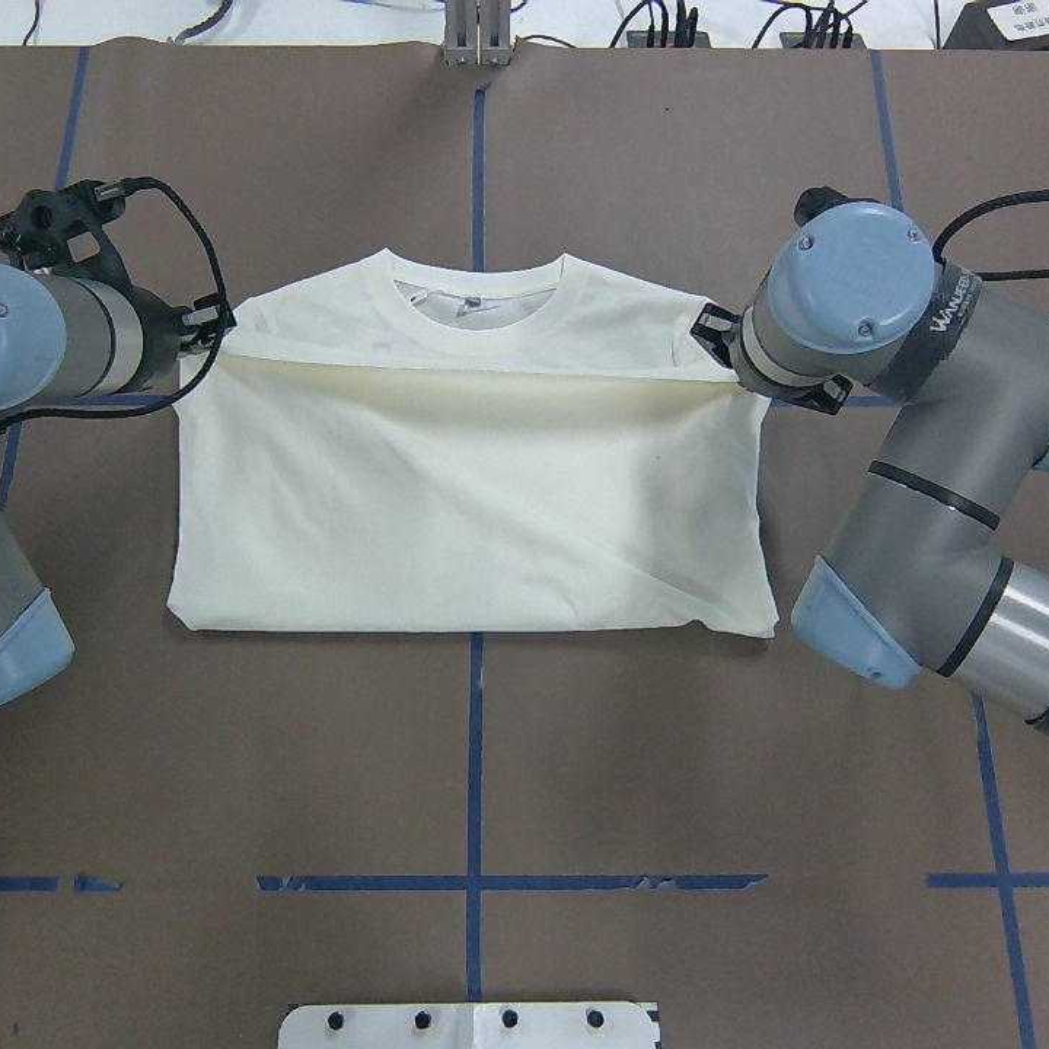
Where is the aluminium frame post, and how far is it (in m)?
(477, 32), 0.992 m
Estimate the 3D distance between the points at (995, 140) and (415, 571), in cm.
72.2
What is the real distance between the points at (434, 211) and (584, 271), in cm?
16.0
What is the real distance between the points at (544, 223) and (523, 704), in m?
0.460
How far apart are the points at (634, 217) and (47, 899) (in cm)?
76.6
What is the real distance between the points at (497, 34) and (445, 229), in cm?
20.8
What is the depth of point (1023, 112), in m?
1.024
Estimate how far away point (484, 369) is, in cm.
88.0
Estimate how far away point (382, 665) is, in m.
0.818
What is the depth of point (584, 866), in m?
0.764
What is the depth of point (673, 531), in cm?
83.2
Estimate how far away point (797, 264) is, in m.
0.529
